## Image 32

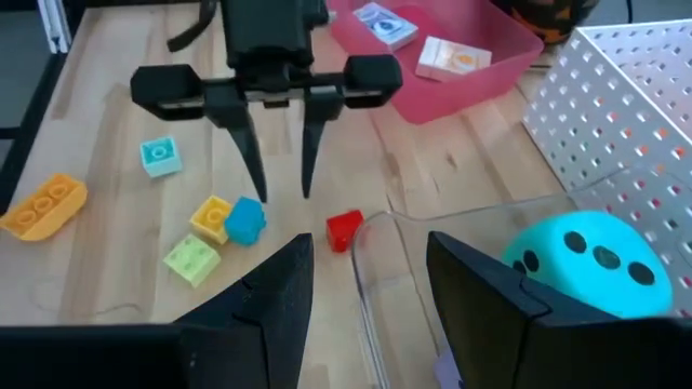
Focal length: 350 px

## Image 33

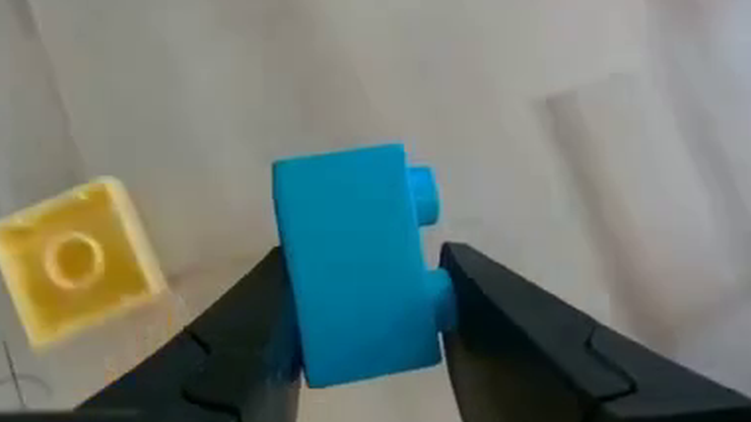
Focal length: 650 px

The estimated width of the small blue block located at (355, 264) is two centimetres.
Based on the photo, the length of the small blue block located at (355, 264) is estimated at three centimetres.
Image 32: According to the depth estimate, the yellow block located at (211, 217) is thirty-one centimetres from the camera.
